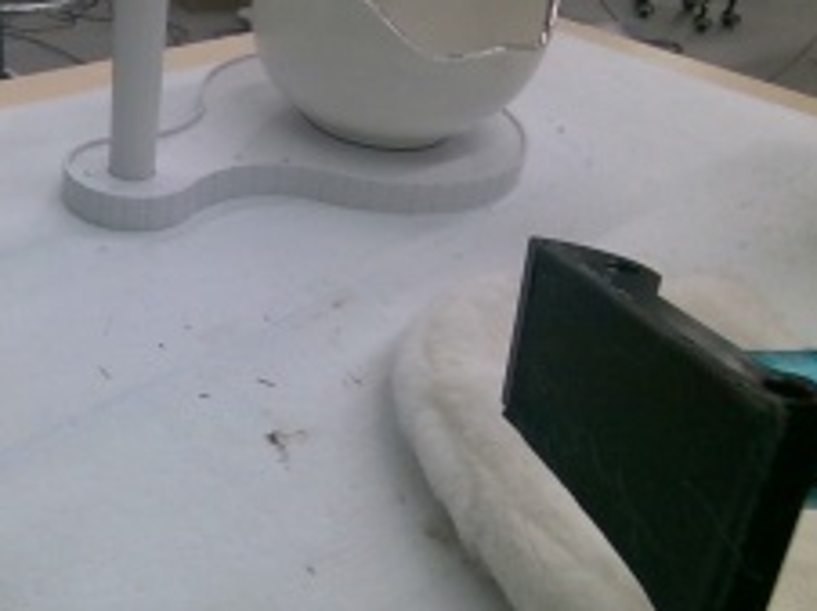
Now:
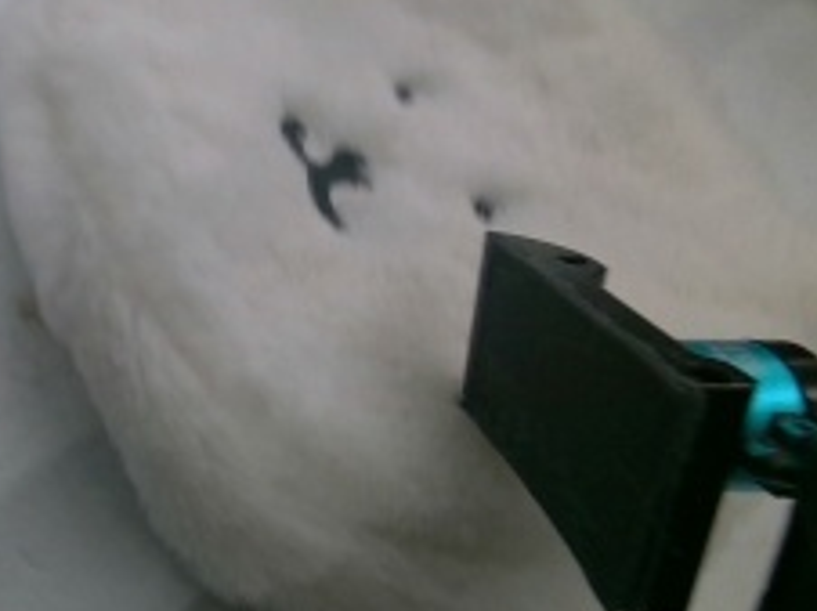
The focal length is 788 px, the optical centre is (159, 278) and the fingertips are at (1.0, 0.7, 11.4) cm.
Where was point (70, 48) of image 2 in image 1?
[449, 380]
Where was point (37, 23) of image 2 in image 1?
[422, 365]
